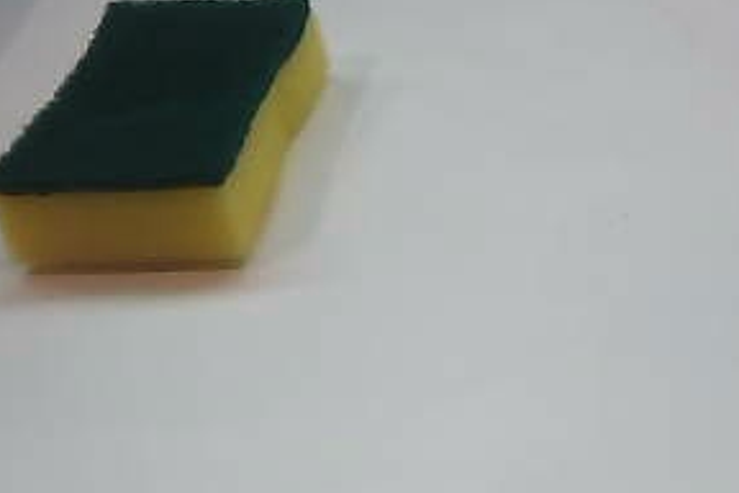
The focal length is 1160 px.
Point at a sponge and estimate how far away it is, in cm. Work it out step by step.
Pixel: (150, 163)
Opposite edges: (20, 133), (295, 129)
Size in pixels = √((295 - 20)² + (133 - 129)²) = 275 px
True size ≈ 7.9 cm
Depth = focal length × true size / size in pixels = 1160 × 7.9 / 275 = 33.3 cm
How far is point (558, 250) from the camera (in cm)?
30.7
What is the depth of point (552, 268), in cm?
30.2
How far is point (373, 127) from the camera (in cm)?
36.7
